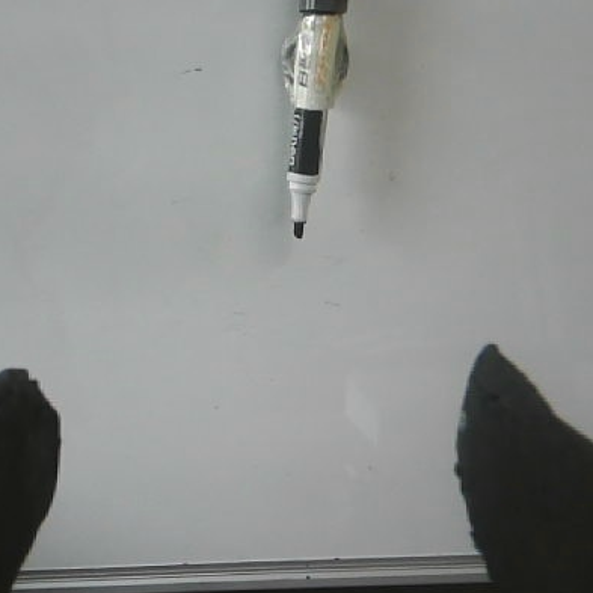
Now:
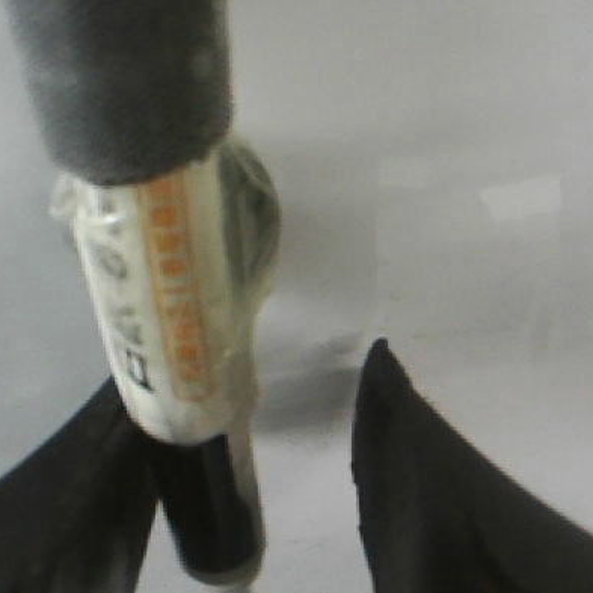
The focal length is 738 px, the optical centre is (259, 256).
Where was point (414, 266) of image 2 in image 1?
[391, 91]
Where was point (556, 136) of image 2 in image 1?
[438, 44]
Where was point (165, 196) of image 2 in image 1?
[326, 11]
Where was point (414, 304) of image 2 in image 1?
[391, 109]
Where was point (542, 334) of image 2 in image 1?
[439, 135]
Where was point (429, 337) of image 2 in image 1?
[396, 128]
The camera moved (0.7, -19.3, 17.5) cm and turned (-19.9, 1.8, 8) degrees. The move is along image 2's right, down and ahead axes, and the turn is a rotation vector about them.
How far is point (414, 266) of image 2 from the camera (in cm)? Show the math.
In image 1: (391, 91)
Lens distortion: small
With the camera's turn undone = (391, 91) rotated by (19.9, -1.8, -8) degrees = (338, -231)
Disparity in y = -231 - 266 = -497 px
Pixels from centre = -231 - 256 = -487 px
Depth = (focal length × move down - pixels from centre × move ahead) / disparity = (738 × (-19.3) - (-487) × 17.5) / (-497) = (-14243.4 - (-8522.5)) / (-497) = -5720.9 / (-497) = 11.5 cm
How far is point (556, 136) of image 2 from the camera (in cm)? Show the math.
In image 1: (438, 44)
Lens distortion: small
With the camera's turn undone = (438, 44) rotated by (19.9, -1.8, -8) degrees = (388, -303)
Disparity in y = -303 - 136 = -439 px
Pixels from centre = -303 - 256 = -559 px
Depth = (focal length × move down - pixels from centre × move ahead) / disparity = (738 × (-19.3) - (-559) × 17.5) / (-439) = (-14243.4 - (-9782.5)) / (-439) = -4460.9 / (-439) = 10.2 cm
